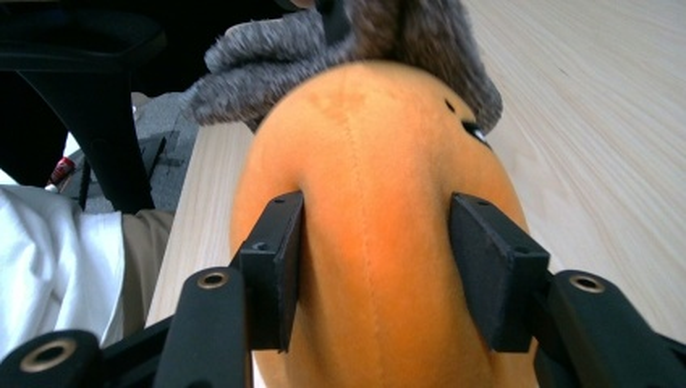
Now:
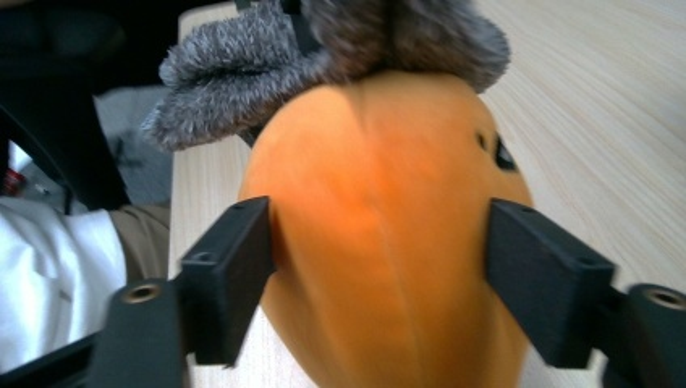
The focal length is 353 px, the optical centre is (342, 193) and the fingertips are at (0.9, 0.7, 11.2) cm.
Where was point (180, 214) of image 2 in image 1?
[182, 222]
